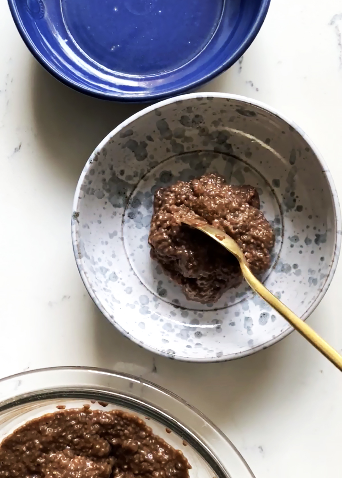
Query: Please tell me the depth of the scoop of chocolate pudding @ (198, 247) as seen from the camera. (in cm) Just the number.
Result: 41.1
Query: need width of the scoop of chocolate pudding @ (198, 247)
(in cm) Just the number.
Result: 6.8
